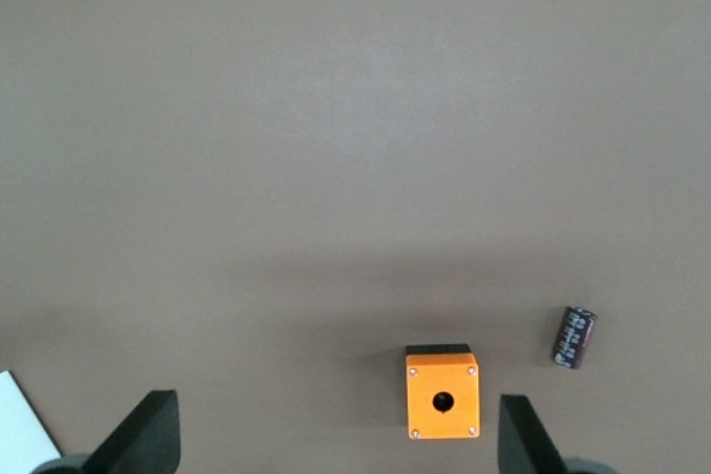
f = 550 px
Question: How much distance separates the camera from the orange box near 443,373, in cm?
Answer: Approx. 55.1 centimeters

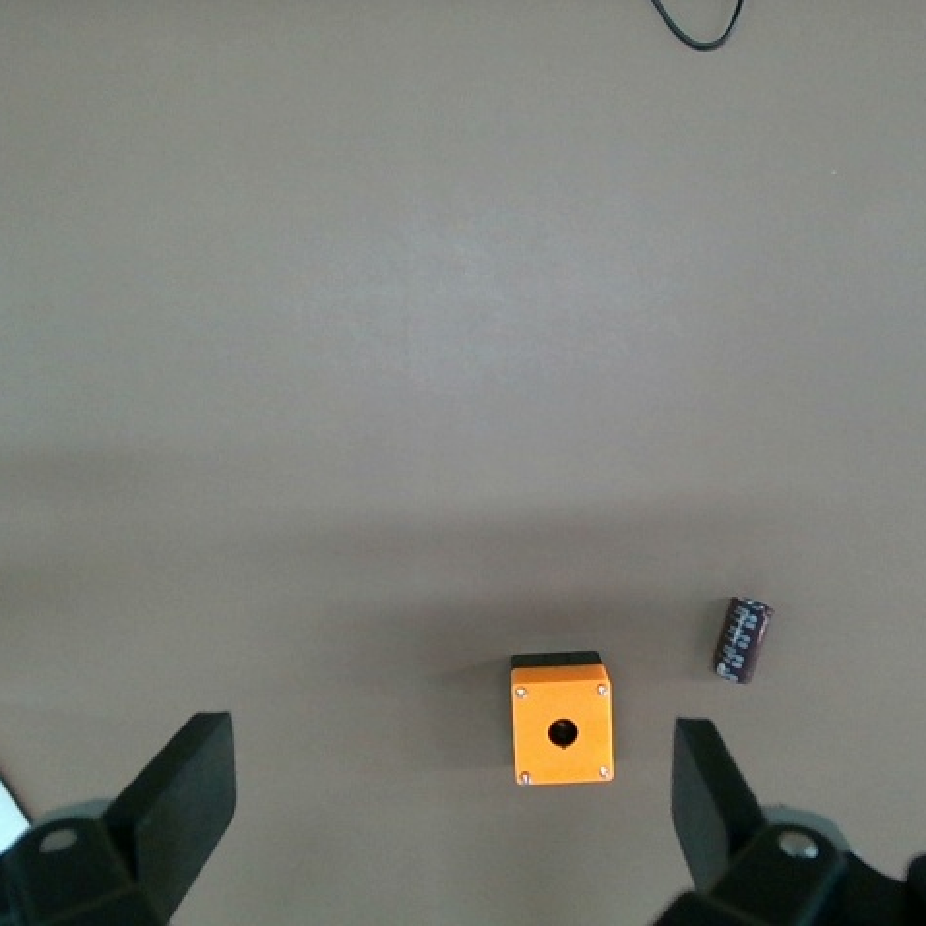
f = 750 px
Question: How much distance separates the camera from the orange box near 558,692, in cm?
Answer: Approx. 54.7 centimeters

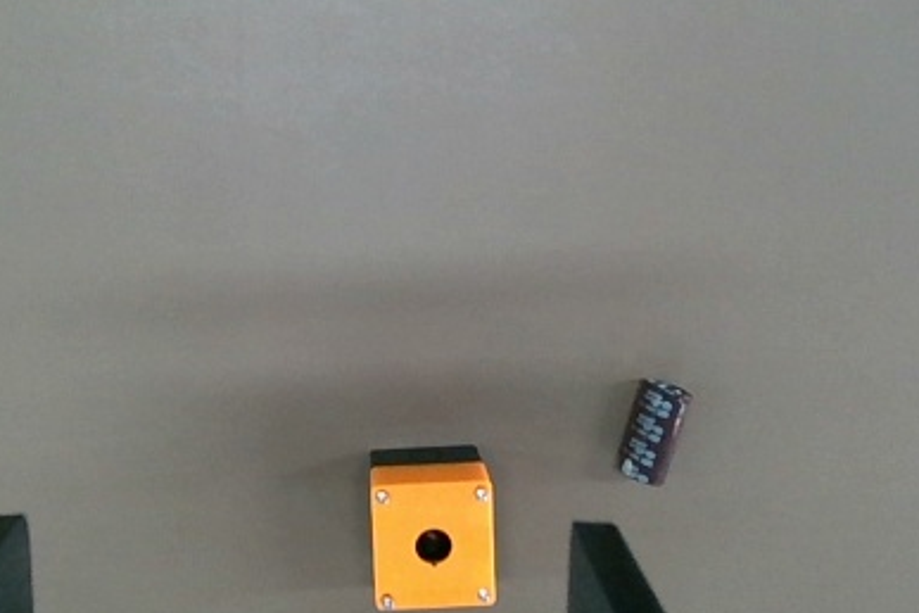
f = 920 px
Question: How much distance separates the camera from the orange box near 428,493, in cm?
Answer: Approx. 54.6 centimeters

